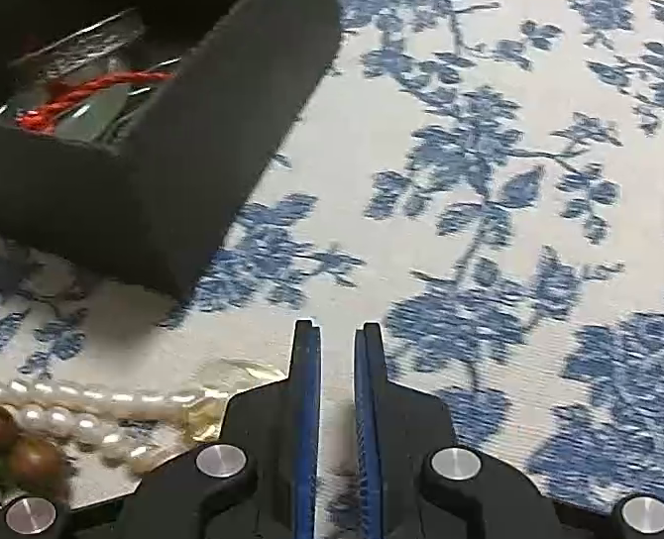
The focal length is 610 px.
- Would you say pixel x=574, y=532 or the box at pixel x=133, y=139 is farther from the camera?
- The box at pixel x=133, y=139
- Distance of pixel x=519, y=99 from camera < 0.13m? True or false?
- False
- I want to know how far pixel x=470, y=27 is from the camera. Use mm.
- 228mm
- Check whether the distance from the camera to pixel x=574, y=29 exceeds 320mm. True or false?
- False
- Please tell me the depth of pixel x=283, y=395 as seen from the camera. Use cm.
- 10.2cm
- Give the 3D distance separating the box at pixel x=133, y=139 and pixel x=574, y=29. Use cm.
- 18.7cm
